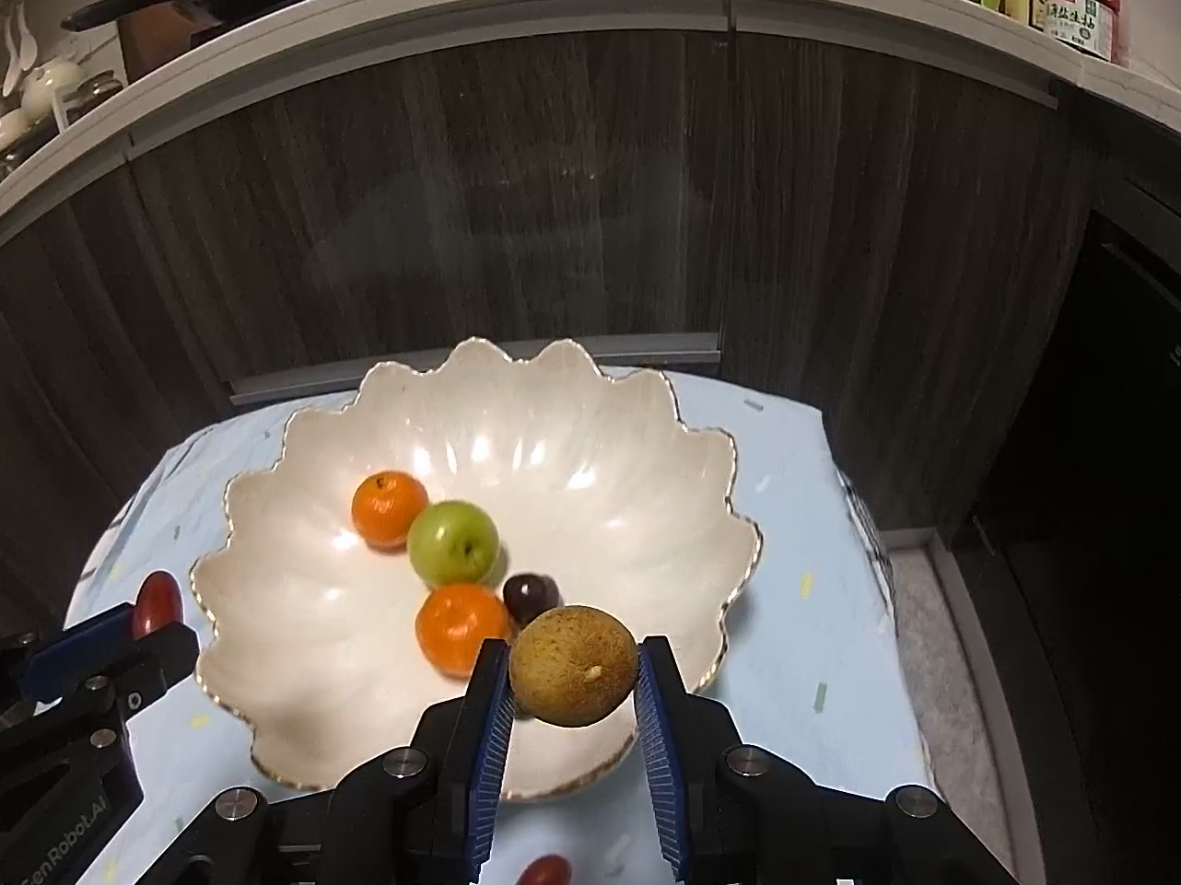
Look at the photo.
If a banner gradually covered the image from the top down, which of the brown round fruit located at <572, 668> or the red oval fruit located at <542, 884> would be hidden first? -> the brown round fruit
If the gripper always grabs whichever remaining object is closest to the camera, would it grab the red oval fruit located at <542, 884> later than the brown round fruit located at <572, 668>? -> yes
